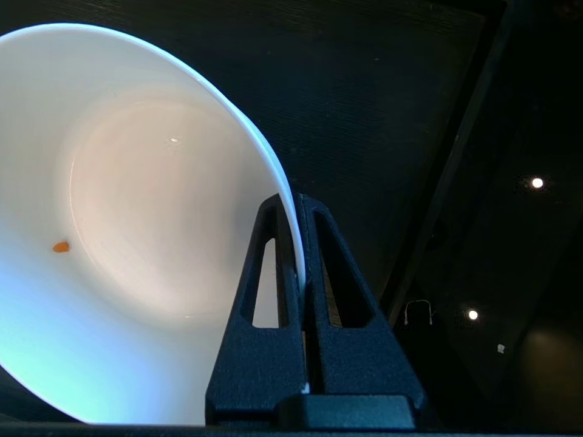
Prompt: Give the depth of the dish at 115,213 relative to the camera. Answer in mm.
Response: 164

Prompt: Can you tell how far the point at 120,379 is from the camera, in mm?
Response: 142

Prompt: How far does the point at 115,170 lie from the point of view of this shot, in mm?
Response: 159

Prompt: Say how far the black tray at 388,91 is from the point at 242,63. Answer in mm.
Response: 62

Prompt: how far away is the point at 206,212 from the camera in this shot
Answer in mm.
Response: 161

